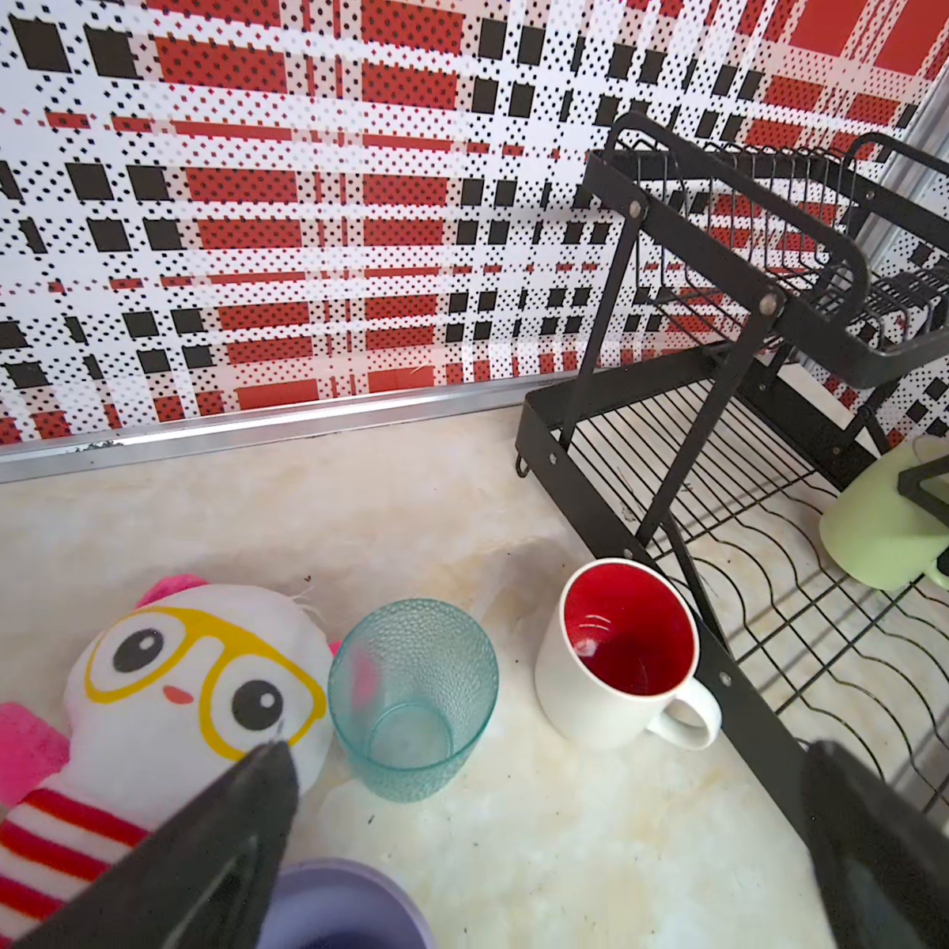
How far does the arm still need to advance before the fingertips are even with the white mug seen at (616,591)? Roughly 21.5 cm ahead of the tips.
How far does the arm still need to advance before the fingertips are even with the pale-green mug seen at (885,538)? Roughly 28.9 cm ahead of the tips.
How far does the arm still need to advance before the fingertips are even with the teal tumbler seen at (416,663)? Roughly 16.6 cm ahead of the tips.
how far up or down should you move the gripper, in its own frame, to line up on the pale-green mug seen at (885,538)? The TCP, moving up or down in the end effector's frame to center on the pale-green mug seen at (885,538), needs to go 14.7 cm down.
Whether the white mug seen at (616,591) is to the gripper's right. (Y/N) Y
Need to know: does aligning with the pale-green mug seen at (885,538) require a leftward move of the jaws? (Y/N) N
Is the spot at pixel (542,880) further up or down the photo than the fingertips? The spot at pixel (542,880) is further down in the photo.
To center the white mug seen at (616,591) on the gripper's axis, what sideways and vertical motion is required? In gripper coordinates, pointing the fingers straight at the white mug seen at (616,591) calls for a shift of 4.8 cm right and 13.6 cm down.
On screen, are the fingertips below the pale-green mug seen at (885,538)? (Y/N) Y.
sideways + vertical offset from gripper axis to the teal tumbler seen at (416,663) The alignment correction needed for the teal tumbler seen at (416,663) in the gripper frame is 7.3 cm left and 14.6 cm down.
